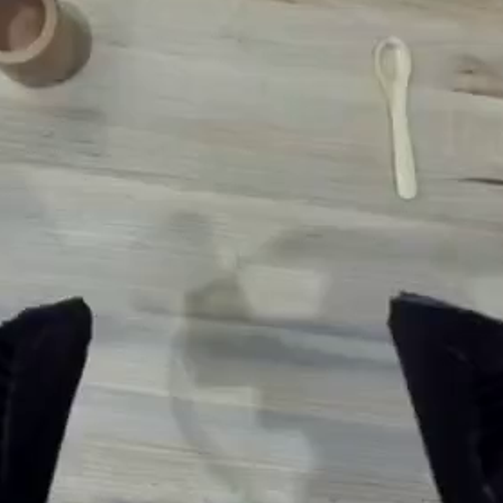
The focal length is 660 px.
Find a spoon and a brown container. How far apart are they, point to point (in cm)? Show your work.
Spoon: pixel (393, 76), depth ≈ 45.9 cm
Brown container: pixel (29, 33), depth ≈ 44.0 cm
Offset across the image ≈ 24.8 cm
Depth offset = 45.9 - 44.0 = 1.9 cm
Total distance = √(offset across the image² + depth offset²) = √(24.8² + 1.9²) = 24.9 cm
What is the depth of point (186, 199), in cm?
45.9
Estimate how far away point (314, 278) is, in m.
0.46
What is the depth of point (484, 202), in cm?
46.1
